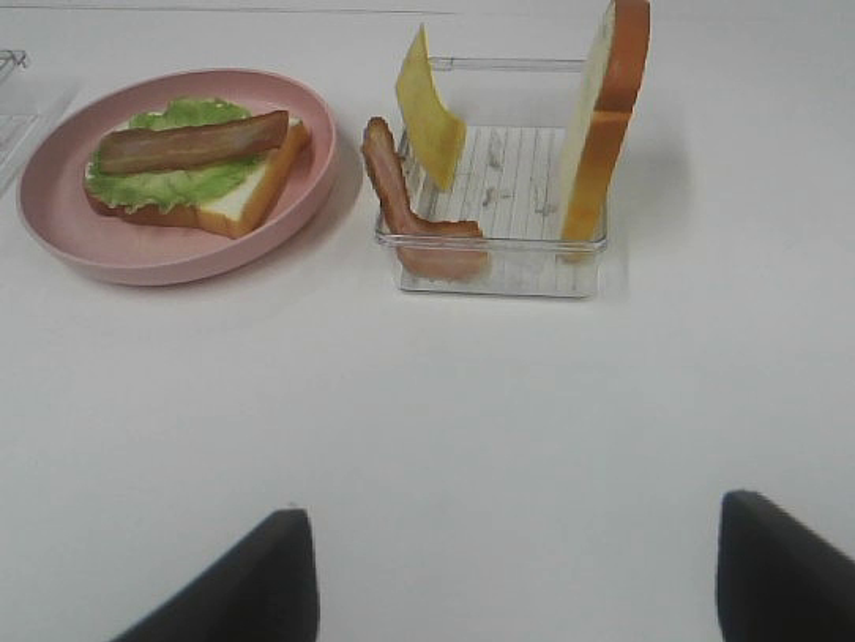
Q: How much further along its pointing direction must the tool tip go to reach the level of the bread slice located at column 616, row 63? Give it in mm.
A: 324
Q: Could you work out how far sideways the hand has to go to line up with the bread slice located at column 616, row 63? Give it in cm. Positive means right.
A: +6.3
